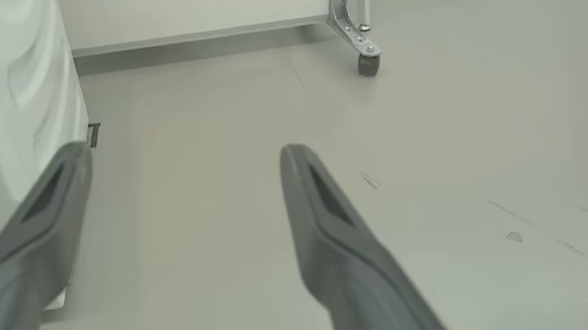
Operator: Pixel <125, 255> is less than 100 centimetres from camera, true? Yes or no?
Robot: Yes.
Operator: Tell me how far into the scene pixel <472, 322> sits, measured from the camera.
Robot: Approximately 56.4 centimetres.
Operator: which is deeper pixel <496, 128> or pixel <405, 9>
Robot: Pixel <405, 9>, I'd say.
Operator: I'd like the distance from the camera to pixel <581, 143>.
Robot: Its depth is about 79.7 centimetres.
